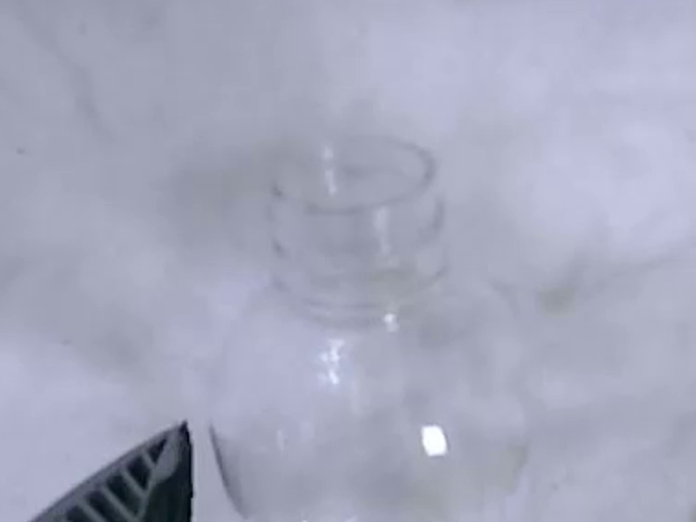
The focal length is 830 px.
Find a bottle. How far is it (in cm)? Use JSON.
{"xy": [368, 418], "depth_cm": 12.8}
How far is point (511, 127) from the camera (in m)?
0.114
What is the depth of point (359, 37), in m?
0.108
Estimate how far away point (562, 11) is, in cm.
10.5
